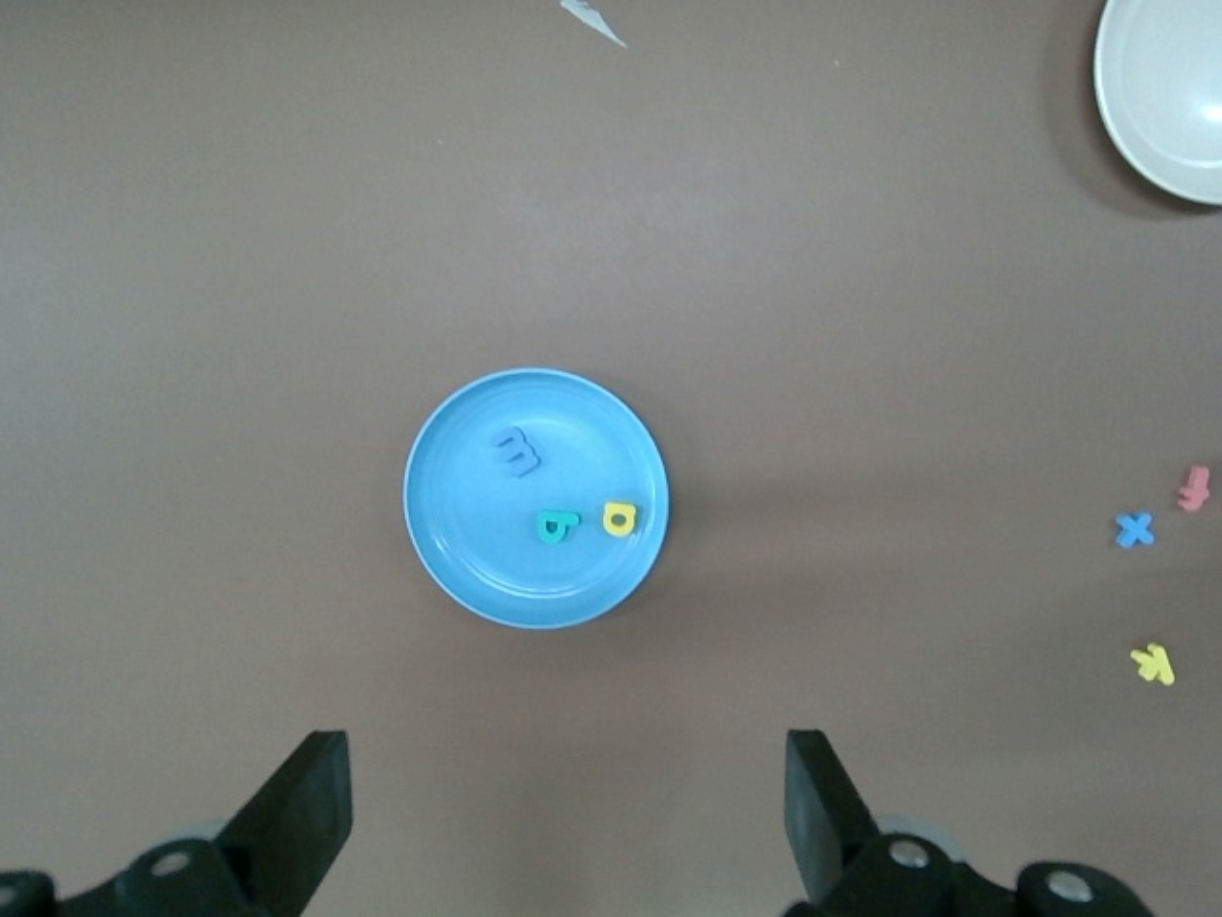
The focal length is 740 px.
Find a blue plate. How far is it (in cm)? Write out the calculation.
Position in the image: (459, 554)
Endpoints: (403, 499), (669, 499)
Size in the image = 669 - 403 = 266 px
True size: about 19.8 cm
Distance from the camera = focal length * true size / size in the image = 740 * 19.8 / 266 = 55.1 cm
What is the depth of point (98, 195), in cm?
54.9
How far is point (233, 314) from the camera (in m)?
0.560
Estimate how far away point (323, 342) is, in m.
0.561
